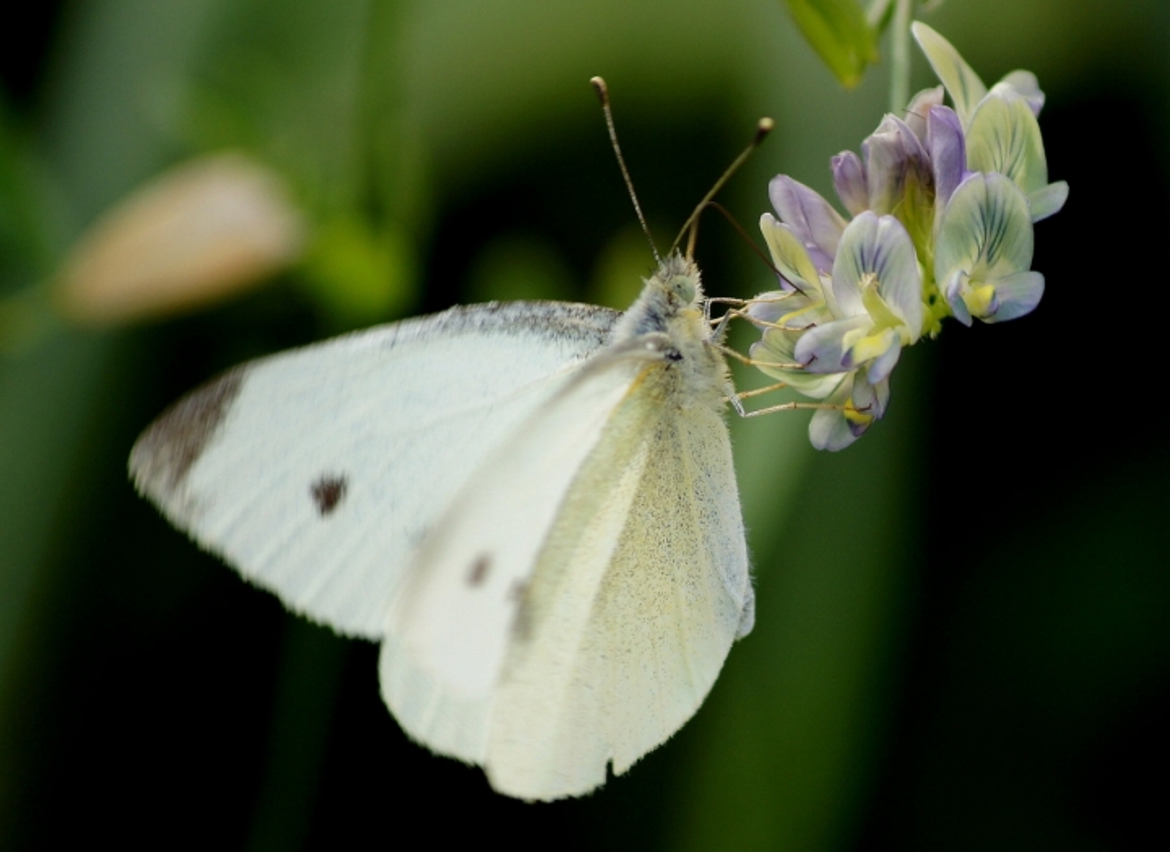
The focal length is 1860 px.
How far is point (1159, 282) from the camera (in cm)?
13.3
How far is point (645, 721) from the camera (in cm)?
9.9
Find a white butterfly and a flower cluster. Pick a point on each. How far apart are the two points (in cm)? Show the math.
White butterfly: at (491, 519), depth ≈ 9.6 cm
Flower cluster: at (904, 241), depth ≈ 8.6 cm
Difference across the image ≈ 2.4 cm
Depth difference = 9.6 - 8.6 = 1.0 cm
Straight-line distance = √(difference across the image² + depth difference²) = √(2.4² + 1.0²) = 2.6 cm
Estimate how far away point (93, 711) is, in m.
0.140
